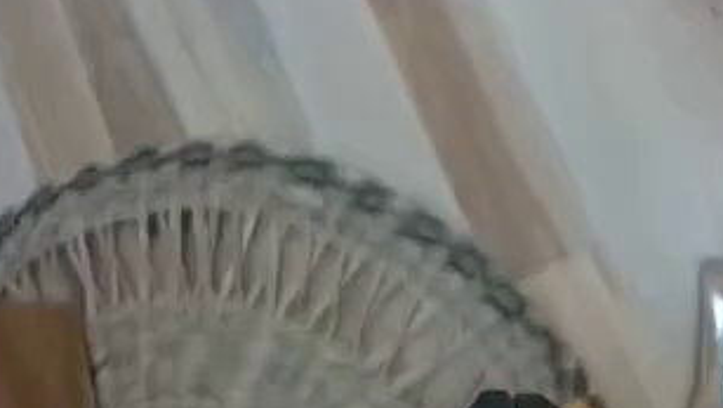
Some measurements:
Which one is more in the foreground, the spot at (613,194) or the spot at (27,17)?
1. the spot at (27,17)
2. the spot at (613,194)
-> 2
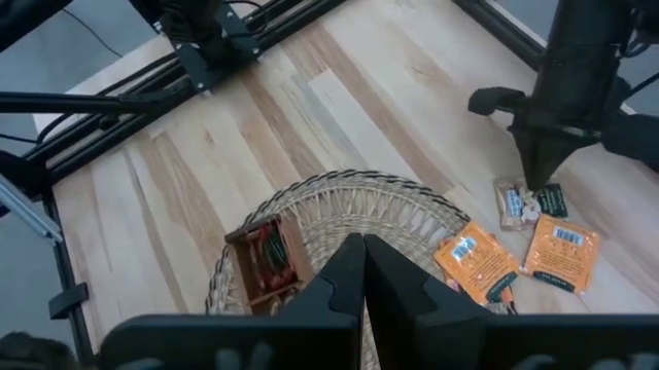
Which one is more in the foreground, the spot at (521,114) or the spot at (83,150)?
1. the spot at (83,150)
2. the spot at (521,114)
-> 2
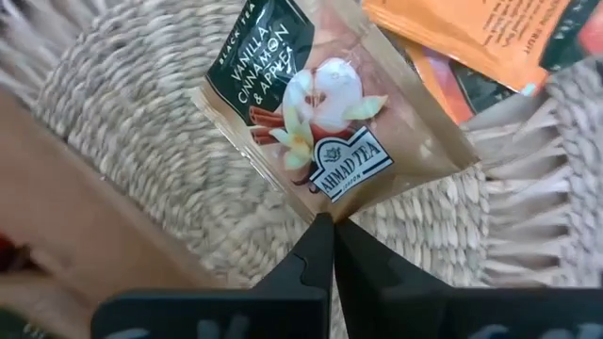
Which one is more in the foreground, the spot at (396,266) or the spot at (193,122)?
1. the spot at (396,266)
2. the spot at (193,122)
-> 1
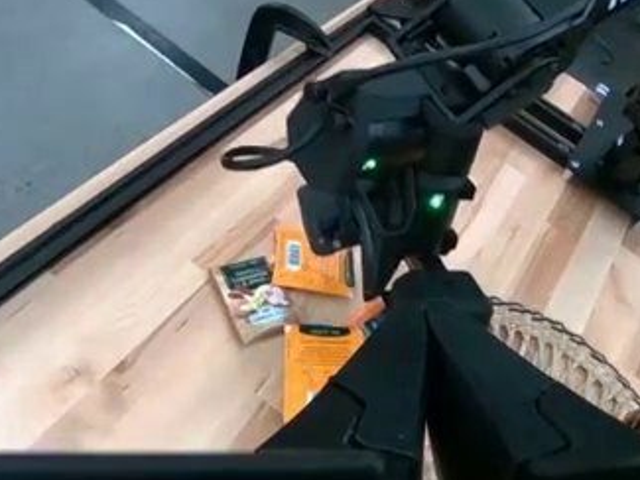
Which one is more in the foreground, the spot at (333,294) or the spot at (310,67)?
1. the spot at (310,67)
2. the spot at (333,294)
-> 2
